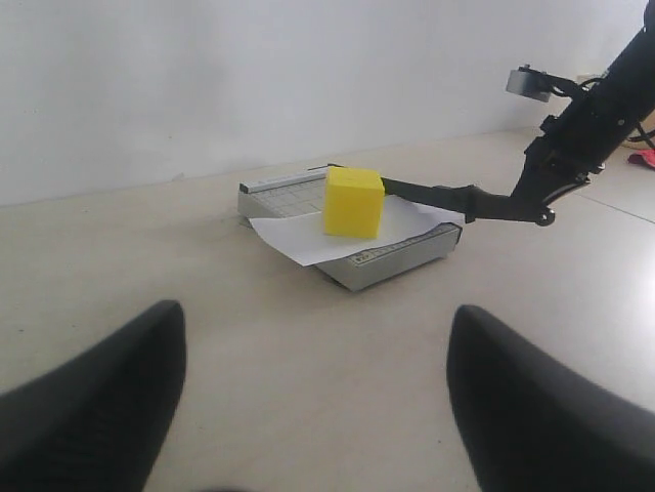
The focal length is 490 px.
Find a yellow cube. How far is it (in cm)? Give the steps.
Position in the image: (353, 190)
Opposite edges: (351, 236), (356, 169)
Apparent size = √((356 − 351)² + (236 − 169)²) = 67 px
True size ≈ 7.7 cm
Depth = focal length × true size ÷ apparent size = 490 × 7.7 ÷ 67 = 56.3 cm
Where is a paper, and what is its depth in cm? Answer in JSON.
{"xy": [299, 238], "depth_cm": 53.6}
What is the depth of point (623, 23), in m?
1.38
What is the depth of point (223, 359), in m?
0.41
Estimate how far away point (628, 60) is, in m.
0.45
